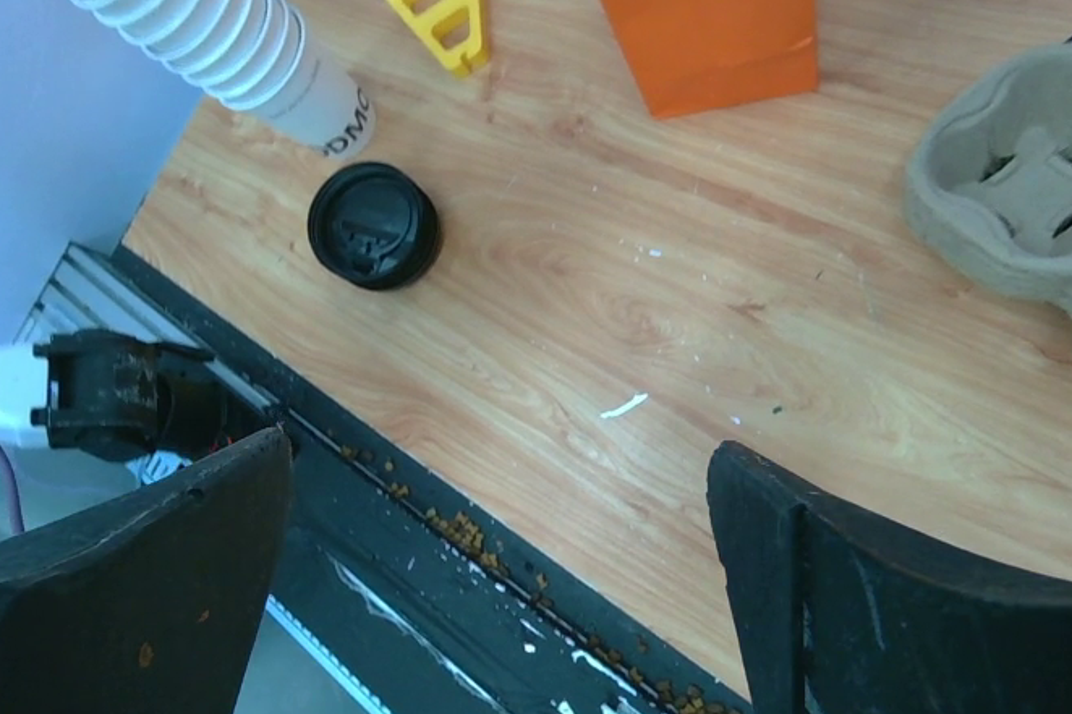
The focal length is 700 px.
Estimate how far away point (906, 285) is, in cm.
40.6
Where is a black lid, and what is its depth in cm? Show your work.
Pixel: (373, 216)
Edges: (321, 188), (427, 267)
Size in the image = sqrt((427 - 321)**2 + (267 - 188)**2) = 132 px
Physical size ~ 10.2 cm
Depth = focal length * physical size / size in the image = 700 * 10.2 / 132 = 54.1 cm
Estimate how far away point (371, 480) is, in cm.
53.7
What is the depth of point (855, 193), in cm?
42.9
